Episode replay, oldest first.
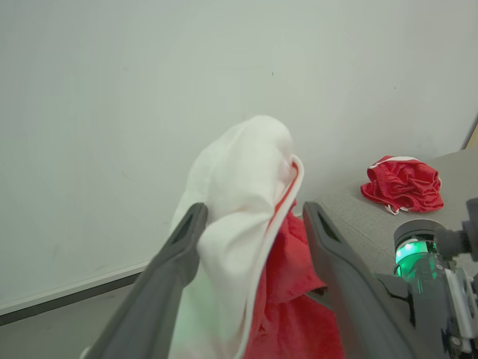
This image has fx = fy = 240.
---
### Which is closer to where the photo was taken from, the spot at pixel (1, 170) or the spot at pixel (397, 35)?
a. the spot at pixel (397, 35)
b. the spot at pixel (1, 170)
b

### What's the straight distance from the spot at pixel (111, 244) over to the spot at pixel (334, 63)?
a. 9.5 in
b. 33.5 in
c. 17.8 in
b

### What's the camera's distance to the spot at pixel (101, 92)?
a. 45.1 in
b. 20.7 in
b

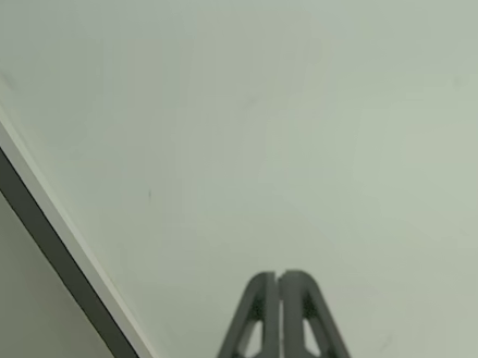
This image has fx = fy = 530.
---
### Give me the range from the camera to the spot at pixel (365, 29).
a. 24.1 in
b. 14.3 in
a

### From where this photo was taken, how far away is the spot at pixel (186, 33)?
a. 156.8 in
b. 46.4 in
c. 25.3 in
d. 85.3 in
c

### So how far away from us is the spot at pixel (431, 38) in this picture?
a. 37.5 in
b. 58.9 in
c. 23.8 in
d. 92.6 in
c

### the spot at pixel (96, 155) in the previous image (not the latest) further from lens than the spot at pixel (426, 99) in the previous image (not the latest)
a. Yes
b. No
b

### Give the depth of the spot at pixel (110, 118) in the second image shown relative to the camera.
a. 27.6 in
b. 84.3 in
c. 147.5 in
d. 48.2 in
a

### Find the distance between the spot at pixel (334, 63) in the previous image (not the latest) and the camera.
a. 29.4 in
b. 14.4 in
a

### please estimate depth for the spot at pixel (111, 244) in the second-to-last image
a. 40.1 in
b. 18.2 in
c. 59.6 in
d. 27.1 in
d

